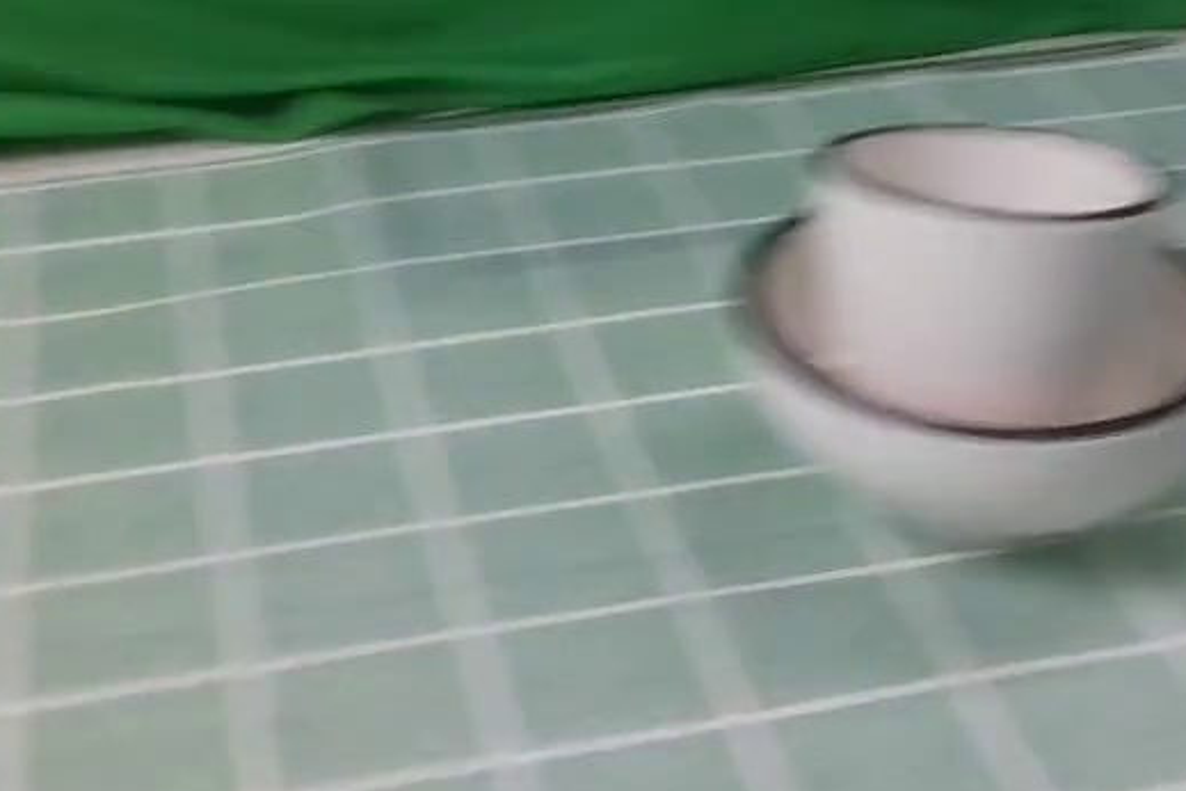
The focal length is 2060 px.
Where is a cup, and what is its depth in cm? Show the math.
Position in the image: (983, 220)
Endpoints: (816, 277), (1162, 277)
Apparent size = 1162 - 816 = 346 px
True size: about 7.4 cm
Depth = focal length * true size / apparent size = 2060 * 7.4 / 346 = 44.1 cm
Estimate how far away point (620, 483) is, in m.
0.49
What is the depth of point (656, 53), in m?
0.68
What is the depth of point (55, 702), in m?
0.42
